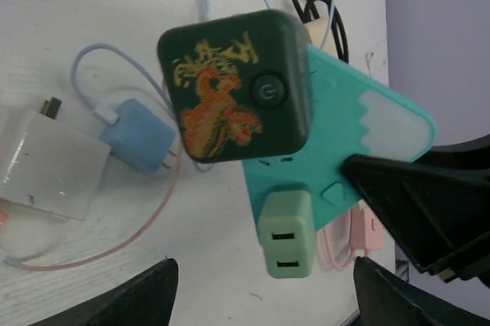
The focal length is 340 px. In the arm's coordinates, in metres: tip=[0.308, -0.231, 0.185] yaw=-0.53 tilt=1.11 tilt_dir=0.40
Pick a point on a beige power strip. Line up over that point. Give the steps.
Beige power strip: at (315, 27)
Where the gripper would land: (96, 230)
Error right in the image ~ 0.223 m
Error up in the image ~ 0.221 m
Image right, in the arm's axes = (cos(yaw), sin(yaw)) = (cos(-0.53), sin(-0.53)) = (0.863, -0.506)
Image up, in the arm's axes = (-sin(yaw), cos(yaw)) = (0.506, 0.863)
Move = error right * image right + error up * image up = 0.223 * (0.863, -0.506) + 0.221 * (0.506, 0.863) = (0.304, 0.078) m
New position = tip + move = (0.308, -0.231) + (0.304, 0.078) = (0.612, -0.153) m
Distance to move = sqrt(0.304**2 + 0.078**2) = 0.314 m
Lined up already (within 0.02 m)? 0.314 >= 0.02, so no
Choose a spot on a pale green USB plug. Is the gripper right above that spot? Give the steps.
Pale green USB plug: at (286, 223)
Where the gripper would land: (96, 230)
Error right in the image ~ 0.026 m
Error up in the image ~ 0.014 m
Image right, in the arm's axes = (cos(yaw), sin(yaw)) = (cos(-0.53), sin(-0.53)) = (0.863, -0.506)
Image up, in the arm's axes = (-sin(yaw), cos(yaw)) = (0.506, 0.863)
Move = error right * image right + error up * image up = 0.026 * (0.863, -0.506) + 0.014 * (0.506, 0.863) = (0.030, -0.001) m
New position = tip + move = (0.308, -0.231) + (0.030, -0.001) = (0.338, -0.232) m
Distance to move = sqrt(0.030**2 + (-0.001)**2) = 0.030 m
Lined up (within 0.02 m)? 0.030 >= 0.02, so no
